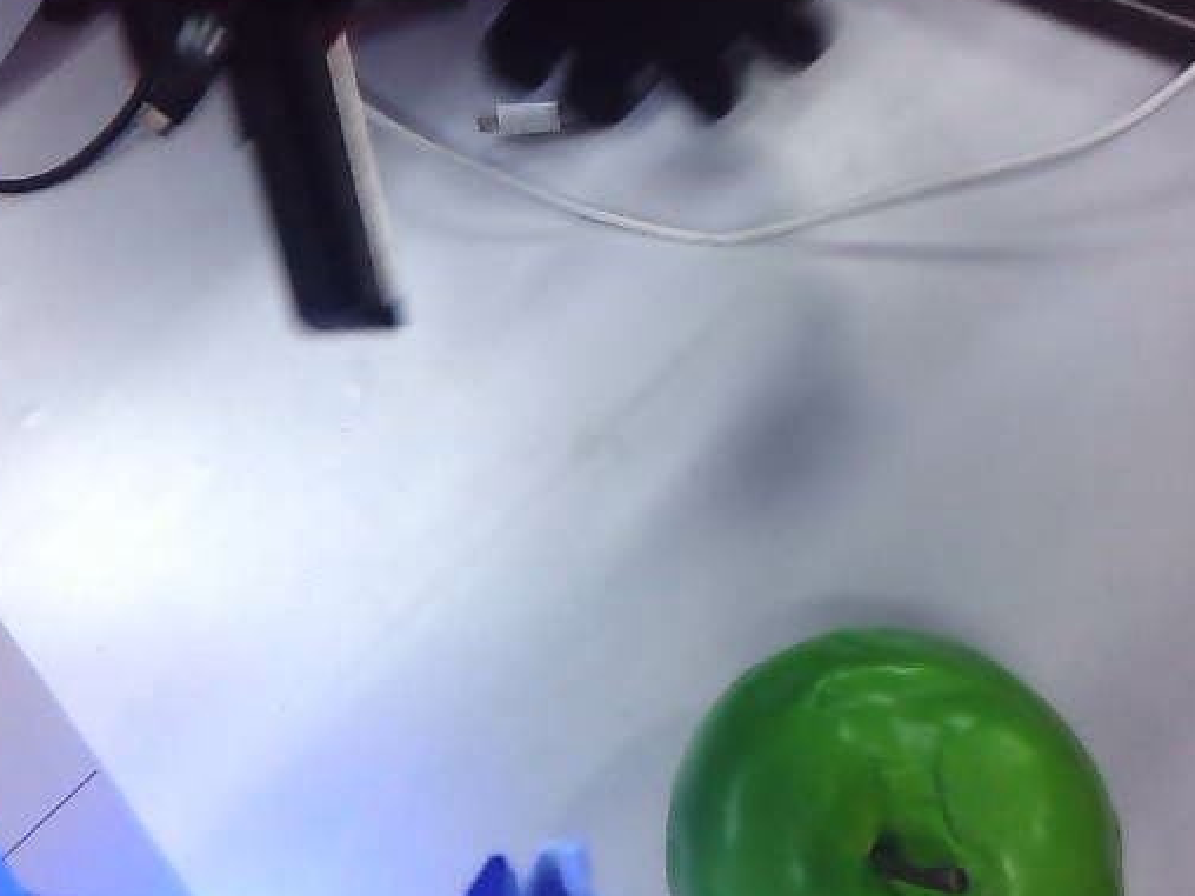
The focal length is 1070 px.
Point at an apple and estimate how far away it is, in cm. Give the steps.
Position in the image: (895, 843)
Opposite edges: (669, 824), (1116, 824)
Size in pixels = 1116 - 669 = 447 px
Actual size ≈ 7.5 cm
Depth = focal length * actual size / size in pixels = 1070 * 7.5 / 447 = 18.0 cm
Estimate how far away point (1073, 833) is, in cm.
17.1
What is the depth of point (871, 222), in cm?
28.9
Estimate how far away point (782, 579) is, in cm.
26.1
